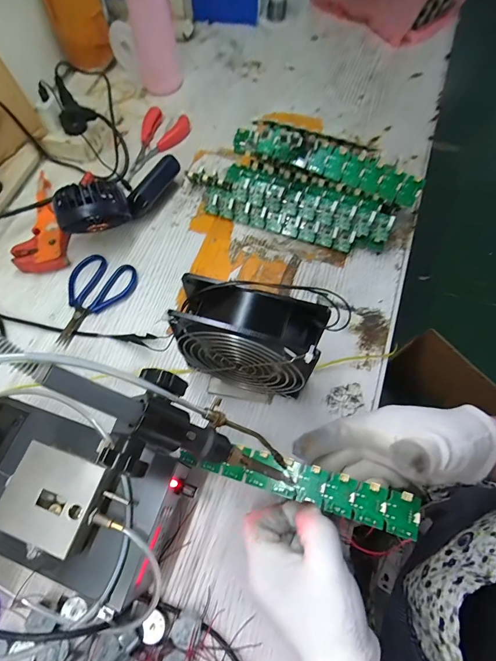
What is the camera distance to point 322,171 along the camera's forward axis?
0.437m

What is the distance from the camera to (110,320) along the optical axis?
1.286 ft

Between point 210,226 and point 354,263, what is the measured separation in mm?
189

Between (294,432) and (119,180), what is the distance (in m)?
0.379

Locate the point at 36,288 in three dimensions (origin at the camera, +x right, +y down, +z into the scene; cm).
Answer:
(-27.5, -5.0, 41.9)

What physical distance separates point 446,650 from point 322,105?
2.155ft

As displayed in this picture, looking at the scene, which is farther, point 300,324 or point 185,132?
point 185,132

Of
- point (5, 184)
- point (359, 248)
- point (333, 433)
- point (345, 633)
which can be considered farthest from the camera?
point (5, 184)

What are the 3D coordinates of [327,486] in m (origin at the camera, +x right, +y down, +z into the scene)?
(0.063, 0.127, 0.259)

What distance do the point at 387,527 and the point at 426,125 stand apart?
0.572m

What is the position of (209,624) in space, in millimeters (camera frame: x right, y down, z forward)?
(-33, 251, 250)

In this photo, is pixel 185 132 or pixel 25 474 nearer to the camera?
pixel 25 474

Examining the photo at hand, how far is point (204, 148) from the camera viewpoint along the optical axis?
1.761 ft

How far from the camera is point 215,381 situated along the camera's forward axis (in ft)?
1.143

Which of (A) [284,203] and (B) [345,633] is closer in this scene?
(B) [345,633]

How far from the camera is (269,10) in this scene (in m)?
0.655

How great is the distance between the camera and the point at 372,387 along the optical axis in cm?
35.7

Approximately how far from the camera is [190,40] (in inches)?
25.83

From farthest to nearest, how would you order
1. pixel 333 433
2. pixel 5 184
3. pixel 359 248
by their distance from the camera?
pixel 5 184 → pixel 359 248 → pixel 333 433

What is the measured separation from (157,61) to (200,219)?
11.13 inches

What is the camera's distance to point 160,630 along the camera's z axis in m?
0.240

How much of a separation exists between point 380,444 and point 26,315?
41.6 cm

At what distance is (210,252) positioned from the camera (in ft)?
1.459
